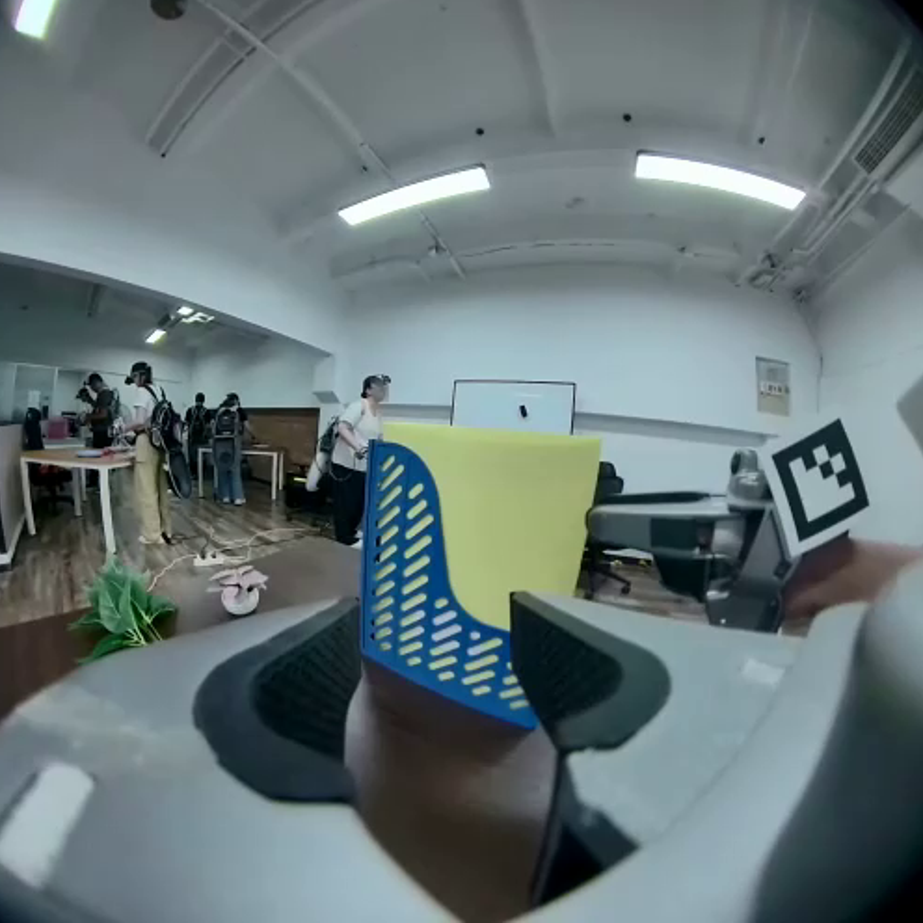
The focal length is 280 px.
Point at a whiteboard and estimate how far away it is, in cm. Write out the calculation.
Position in the image: (488, 404)
Edges: (453, 405), (574, 407)
Apparent size = sqrt((574 - 453)**2 + (407 - 405)**2) = 121 px
Physical size ~ 115.6 cm
Distance from the camera = focal length * physical size / apparent size = 280 * 115.6 / 121 = 267.5 cm
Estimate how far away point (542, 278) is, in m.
2.531
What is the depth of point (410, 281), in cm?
316.6
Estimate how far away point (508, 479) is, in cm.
25.3
